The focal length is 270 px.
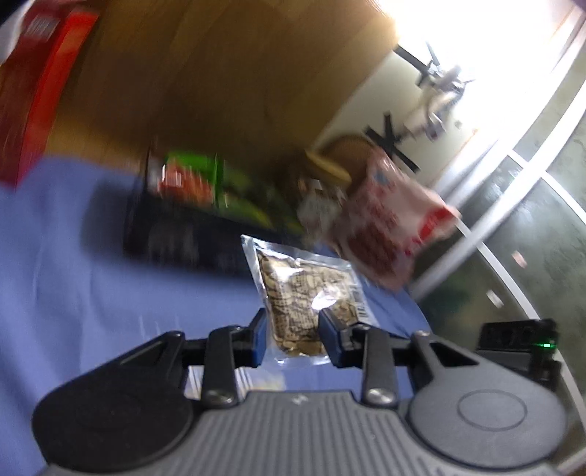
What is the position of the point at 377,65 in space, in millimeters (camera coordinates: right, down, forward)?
(133, -315, 370)

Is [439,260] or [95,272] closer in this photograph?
[95,272]

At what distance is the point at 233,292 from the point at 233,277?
2.3 cm

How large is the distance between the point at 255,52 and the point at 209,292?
315mm

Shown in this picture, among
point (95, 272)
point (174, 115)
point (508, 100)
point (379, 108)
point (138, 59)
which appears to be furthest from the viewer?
point (508, 100)

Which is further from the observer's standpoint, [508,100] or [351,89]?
[508,100]

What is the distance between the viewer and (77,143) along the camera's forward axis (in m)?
0.264

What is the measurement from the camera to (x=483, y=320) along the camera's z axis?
1.791 ft

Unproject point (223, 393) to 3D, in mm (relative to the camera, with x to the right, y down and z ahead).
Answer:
(-19, 36, 62)

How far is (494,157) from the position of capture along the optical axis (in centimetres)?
59.1

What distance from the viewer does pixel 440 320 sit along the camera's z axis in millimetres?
631

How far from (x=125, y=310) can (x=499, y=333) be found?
34.0 cm

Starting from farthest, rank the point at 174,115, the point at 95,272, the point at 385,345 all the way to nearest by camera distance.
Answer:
the point at 174,115 > the point at 95,272 > the point at 385,345

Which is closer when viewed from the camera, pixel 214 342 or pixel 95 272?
pixel 214 342

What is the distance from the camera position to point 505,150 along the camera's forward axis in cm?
56.6

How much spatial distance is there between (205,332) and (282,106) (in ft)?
1.110

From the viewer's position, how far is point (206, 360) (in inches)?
2.96

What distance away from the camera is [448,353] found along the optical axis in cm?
7.8

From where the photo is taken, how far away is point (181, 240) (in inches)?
9.91

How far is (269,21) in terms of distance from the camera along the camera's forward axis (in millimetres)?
263

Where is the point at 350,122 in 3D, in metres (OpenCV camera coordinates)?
(0.095, -0.234, 0.453)

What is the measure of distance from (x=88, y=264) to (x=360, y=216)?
461 mm

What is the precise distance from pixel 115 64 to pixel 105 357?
1.098 feet
